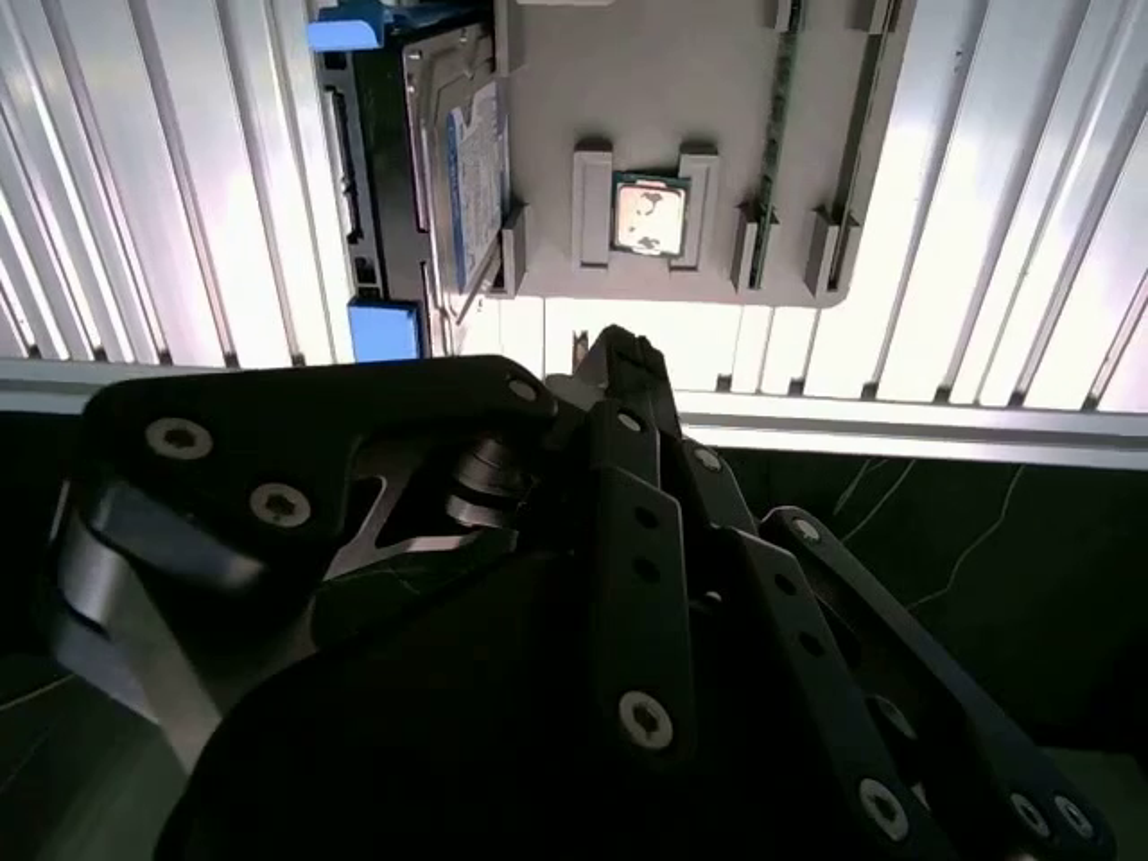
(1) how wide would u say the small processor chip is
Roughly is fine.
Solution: around 3 centimeters
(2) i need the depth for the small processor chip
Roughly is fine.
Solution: around 33 centimeters
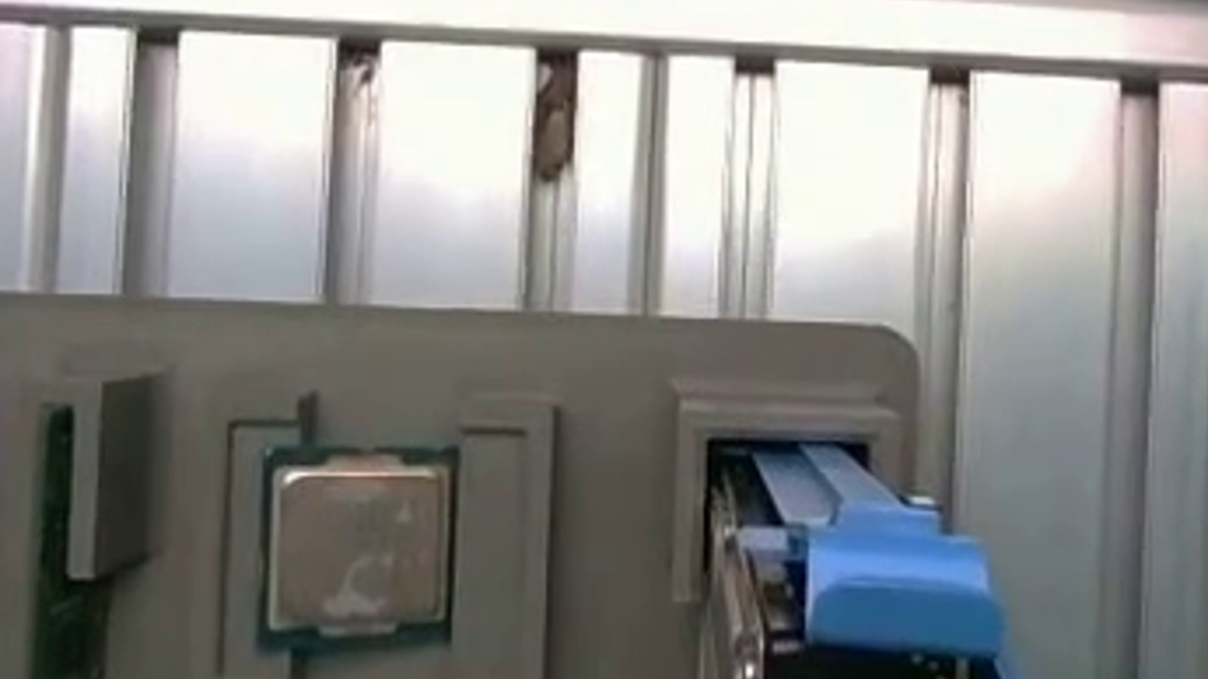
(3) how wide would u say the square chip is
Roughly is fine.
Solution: around 3 centimeters
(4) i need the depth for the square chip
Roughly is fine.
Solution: around 26 centimeters
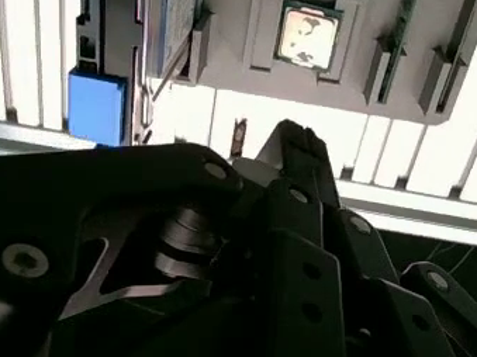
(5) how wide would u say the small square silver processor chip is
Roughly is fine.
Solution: around 3 centimeters
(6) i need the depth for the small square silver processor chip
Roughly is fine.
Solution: around 33 centimeters
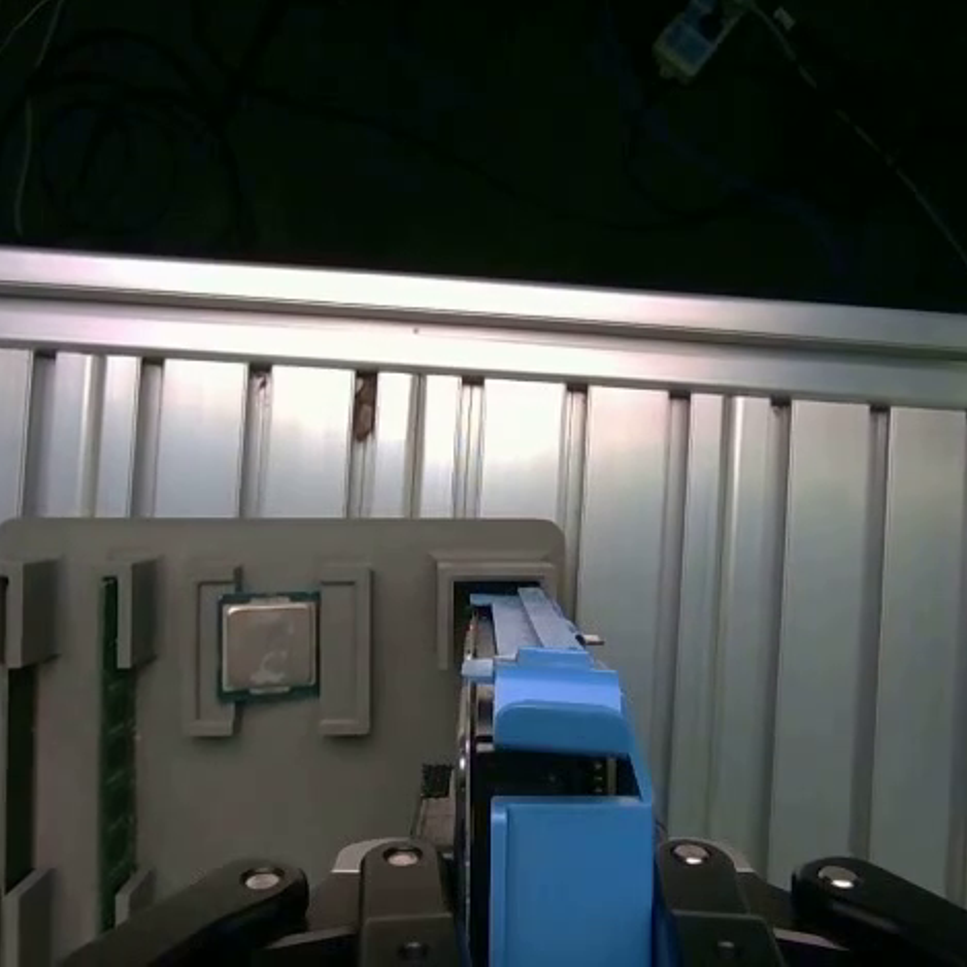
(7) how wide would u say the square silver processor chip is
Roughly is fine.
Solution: around 3 centimeters
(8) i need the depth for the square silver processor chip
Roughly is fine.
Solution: around 29 centimeters
